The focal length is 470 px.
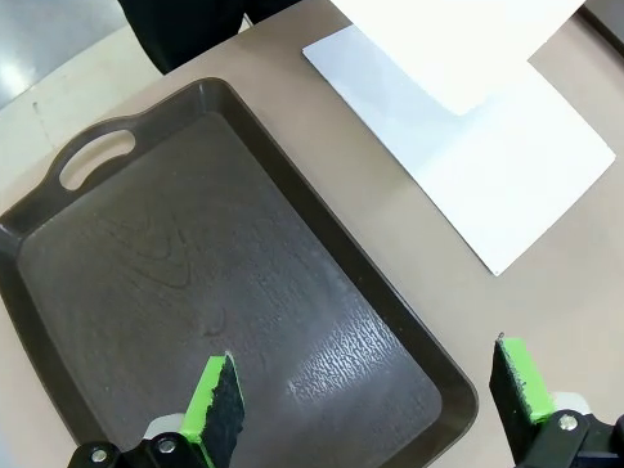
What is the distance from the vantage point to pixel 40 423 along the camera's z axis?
33.3 cm

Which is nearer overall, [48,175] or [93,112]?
[48,175]

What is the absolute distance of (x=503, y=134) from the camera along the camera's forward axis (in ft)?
1.573

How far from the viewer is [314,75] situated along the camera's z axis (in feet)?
1.530

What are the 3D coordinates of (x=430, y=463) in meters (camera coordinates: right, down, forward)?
(0.095, 0.189, 0.344)

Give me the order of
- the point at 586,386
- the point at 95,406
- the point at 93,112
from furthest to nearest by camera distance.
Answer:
the point at 93,112
the point at 586,386
the point at 95,406

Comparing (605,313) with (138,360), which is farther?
(605,313)

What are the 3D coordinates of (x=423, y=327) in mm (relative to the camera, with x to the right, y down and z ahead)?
(93, 78, 376)

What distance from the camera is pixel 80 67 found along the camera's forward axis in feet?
4.458

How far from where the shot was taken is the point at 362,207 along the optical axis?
0.428 m

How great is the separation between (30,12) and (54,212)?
5.139 feet

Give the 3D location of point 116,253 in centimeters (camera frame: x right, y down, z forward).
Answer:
(-16.9, 1.8, 37.9)

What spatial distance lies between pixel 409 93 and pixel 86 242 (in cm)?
35.5

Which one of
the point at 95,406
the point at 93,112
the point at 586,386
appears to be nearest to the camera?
the point at 95,406

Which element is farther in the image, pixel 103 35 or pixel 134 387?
pixel 103 35

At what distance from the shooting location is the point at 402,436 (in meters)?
0.364

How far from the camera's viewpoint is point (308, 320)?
0.384 m

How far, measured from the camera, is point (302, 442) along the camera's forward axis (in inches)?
13.88

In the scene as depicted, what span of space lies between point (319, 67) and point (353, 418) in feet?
1.134

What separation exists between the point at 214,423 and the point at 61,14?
1.808m

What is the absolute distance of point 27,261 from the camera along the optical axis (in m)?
0.364

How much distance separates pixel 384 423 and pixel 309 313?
0.113 m

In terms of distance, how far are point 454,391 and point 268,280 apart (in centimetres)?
18.6
